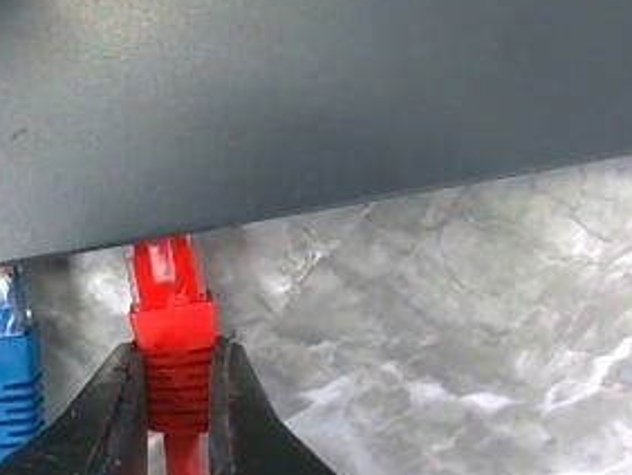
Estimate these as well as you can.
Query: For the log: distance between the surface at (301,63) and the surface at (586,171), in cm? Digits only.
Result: 6.1
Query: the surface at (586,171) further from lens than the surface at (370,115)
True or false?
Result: True
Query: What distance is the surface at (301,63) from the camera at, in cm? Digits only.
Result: 12.4
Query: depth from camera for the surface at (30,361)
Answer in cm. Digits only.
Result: 14.1
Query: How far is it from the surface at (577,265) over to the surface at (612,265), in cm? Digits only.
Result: 0.6
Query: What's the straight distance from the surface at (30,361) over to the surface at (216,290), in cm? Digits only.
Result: 3.4
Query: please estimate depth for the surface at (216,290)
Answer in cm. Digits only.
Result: 15.4
